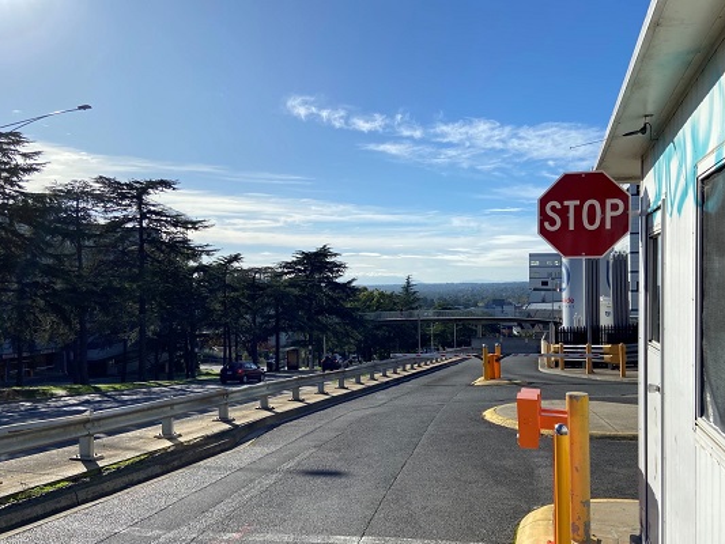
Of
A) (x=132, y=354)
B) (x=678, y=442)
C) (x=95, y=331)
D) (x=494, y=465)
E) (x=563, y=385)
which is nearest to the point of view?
(x=678, y=442)

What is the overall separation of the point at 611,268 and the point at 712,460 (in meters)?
30.5

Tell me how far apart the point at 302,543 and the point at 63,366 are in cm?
7036

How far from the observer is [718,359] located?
370 centimetres

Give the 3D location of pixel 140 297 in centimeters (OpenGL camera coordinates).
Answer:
(-1465, -166, -4759)

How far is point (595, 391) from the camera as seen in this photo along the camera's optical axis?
17.9 meters

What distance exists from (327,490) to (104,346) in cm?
5840

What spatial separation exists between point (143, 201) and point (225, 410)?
38.4 meters

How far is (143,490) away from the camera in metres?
8.52

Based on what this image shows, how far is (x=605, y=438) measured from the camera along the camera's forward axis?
35.7 feet

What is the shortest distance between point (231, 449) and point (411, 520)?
5.01 metres

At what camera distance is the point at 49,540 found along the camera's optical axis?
6.53 meters

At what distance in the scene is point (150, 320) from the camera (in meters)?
49.7

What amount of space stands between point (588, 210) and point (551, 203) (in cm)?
30

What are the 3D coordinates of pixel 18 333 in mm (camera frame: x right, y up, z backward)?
(-17480, -3145, -36698)

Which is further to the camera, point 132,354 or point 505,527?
point 132,354

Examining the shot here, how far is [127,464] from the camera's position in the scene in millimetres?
9204

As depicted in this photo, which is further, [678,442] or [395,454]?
[395,454]

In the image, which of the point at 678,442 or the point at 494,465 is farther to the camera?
the point at 494,465

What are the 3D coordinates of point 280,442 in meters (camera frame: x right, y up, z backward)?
(-1.30, -2.73, -11.47)

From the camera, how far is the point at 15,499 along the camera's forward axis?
7.50 meters

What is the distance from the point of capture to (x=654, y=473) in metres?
5.43

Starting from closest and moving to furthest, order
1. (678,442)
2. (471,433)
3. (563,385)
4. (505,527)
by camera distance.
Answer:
(678,442), (505,527), (471,433), (563,385)
